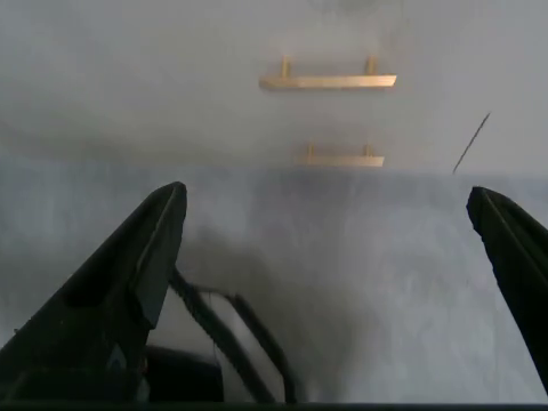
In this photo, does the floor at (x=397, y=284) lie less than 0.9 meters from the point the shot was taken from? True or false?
true

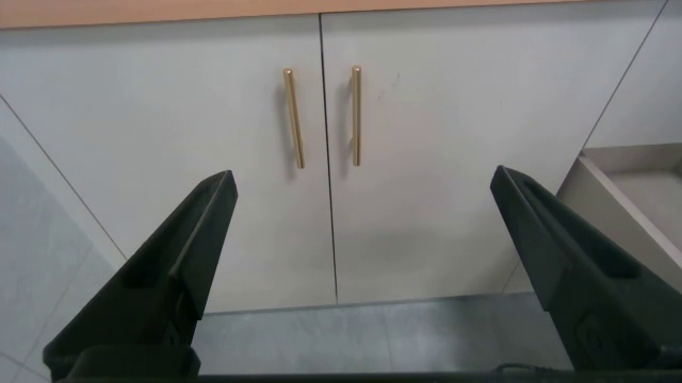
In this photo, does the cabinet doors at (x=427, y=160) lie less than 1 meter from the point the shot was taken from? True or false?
true

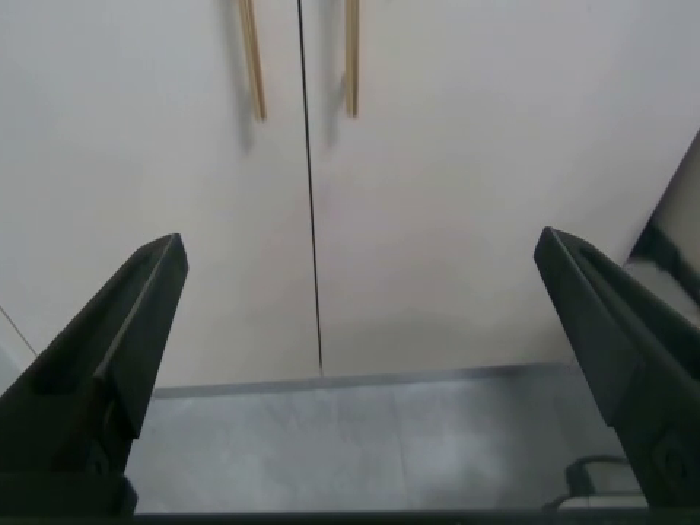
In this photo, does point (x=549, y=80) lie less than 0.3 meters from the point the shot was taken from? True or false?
false

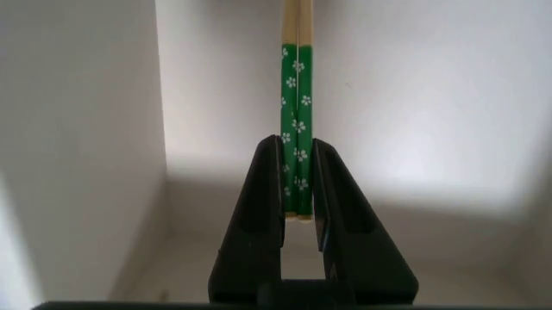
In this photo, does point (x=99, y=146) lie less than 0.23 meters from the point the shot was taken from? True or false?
true

